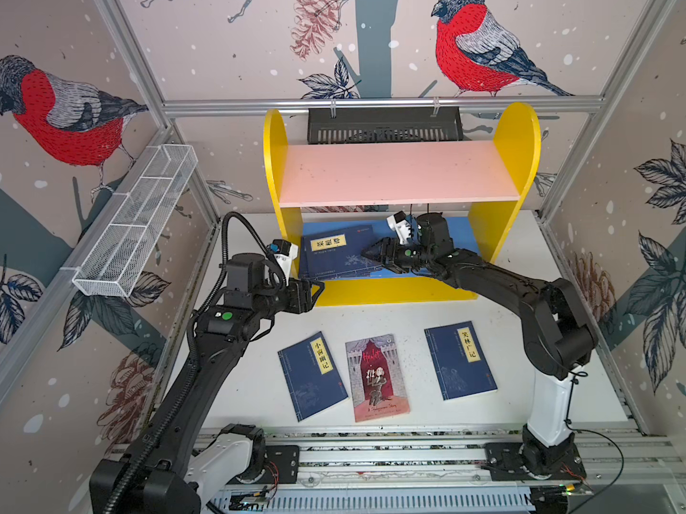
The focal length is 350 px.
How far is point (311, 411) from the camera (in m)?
0.806
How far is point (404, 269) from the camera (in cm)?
86.2
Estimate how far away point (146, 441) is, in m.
0.405
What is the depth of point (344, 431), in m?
0.810
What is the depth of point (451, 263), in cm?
71.2
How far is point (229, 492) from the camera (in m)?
0.719
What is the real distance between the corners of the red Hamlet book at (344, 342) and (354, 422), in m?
0.194
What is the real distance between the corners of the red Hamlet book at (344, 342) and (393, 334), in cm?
13.2
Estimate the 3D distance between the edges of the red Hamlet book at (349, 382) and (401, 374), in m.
0.132
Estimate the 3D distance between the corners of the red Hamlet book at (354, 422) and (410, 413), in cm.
13.3
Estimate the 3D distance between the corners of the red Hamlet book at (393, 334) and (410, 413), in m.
0.191
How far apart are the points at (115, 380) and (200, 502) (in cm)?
49.4
